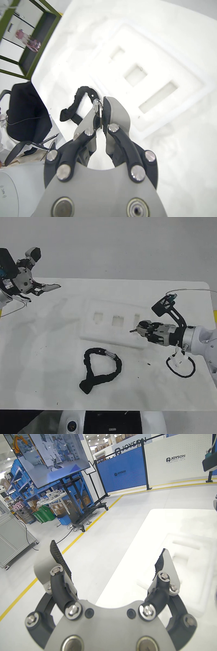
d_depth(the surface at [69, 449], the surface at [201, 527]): 1.44 meters.
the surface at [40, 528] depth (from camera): 3.52 meters.
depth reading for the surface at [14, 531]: 2.12 meters.
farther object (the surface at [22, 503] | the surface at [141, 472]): The surface at [22, 503].
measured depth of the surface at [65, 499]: 2.42 meters.
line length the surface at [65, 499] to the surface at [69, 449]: 1.00 meters.
